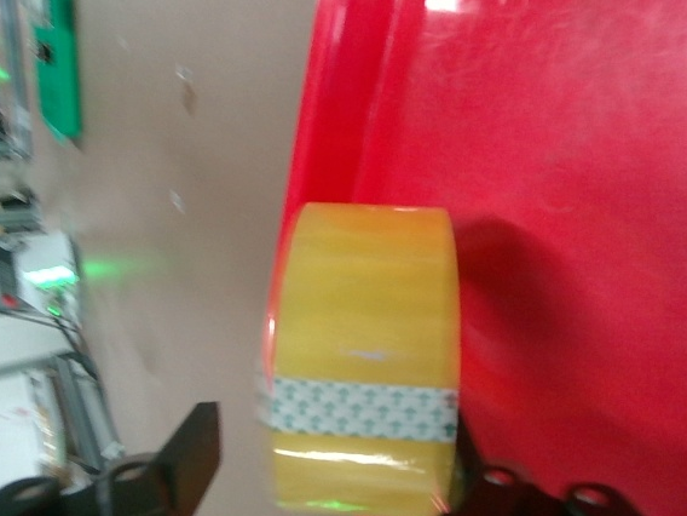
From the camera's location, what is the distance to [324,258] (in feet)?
0.45

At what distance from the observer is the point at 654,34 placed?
0.14 meters

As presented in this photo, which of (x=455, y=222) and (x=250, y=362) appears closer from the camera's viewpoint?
(x=455, y=222)

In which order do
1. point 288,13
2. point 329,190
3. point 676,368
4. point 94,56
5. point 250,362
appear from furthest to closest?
point 94,56 → point 250,362 → point 288,13 → point 329,190 → point 676,368

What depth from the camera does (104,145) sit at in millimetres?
731

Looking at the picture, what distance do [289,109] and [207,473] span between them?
0.23 metres

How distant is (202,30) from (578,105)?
342mm

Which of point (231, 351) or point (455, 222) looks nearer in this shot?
point (455, 222)

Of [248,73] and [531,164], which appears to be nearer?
[531,164]

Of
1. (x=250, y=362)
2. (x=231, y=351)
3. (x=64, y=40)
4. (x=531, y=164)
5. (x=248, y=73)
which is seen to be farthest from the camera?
(x=64, y=40)

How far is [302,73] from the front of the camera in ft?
0.94

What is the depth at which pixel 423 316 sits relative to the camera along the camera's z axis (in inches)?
4.96

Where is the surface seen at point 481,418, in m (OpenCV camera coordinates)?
(0.062, 0.072, 0.207)

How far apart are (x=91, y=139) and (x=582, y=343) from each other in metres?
0.85

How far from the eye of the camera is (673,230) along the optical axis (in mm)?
138

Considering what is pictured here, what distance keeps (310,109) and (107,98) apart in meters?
0.58

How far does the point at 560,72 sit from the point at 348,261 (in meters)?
0.10

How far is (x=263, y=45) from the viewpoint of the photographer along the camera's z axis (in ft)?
1.05

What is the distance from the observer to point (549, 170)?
0.17 m

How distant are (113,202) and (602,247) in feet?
2.41

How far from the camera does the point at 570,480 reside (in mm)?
176

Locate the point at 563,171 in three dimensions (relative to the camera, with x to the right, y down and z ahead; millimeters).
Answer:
(79, -31, 164)

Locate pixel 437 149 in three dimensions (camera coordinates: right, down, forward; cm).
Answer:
(4.2, -4.9, 20.8)
